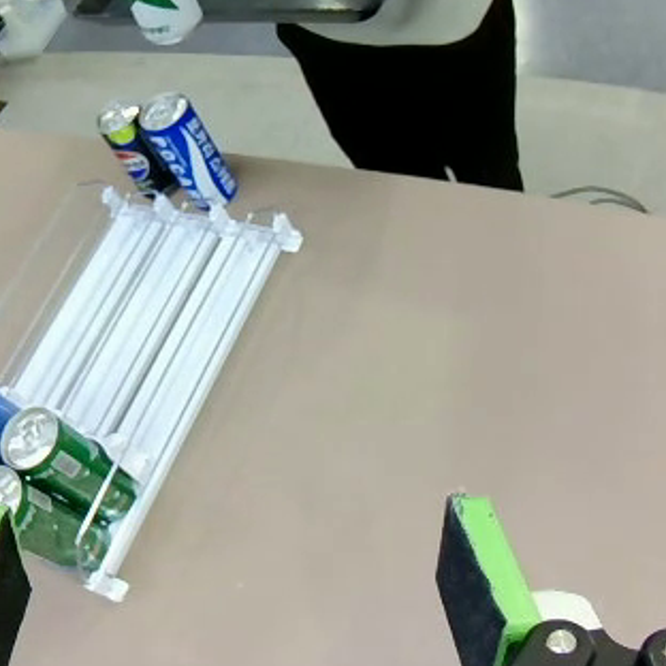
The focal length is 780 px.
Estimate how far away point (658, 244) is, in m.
0.606
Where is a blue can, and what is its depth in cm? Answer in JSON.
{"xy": [169, 120], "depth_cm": 73.3}
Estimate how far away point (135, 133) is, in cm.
78.2
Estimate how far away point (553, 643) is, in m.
0.091
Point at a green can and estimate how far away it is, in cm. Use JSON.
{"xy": [45, 521], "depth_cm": 55.3}
